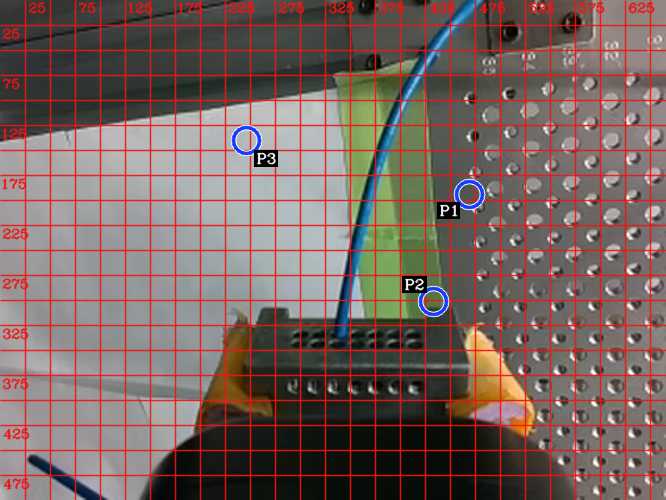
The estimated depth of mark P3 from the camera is 38.5 cm.
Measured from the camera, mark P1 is 35.4 cm away.
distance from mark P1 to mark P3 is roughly 13.8 cm
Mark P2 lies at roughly 37.7 cm from the camera.
